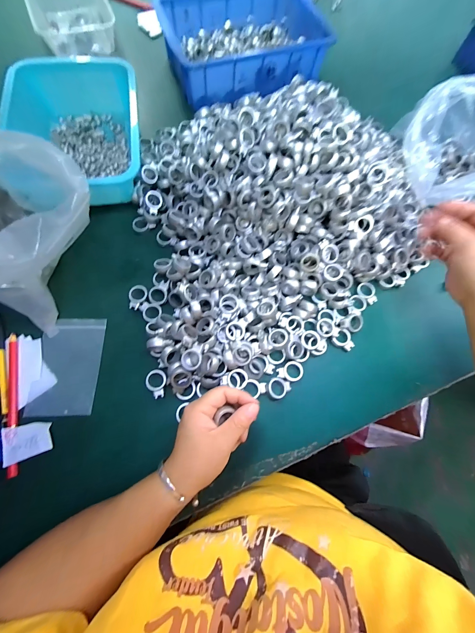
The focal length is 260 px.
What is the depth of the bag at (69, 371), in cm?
34.2
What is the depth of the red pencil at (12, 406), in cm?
32.0
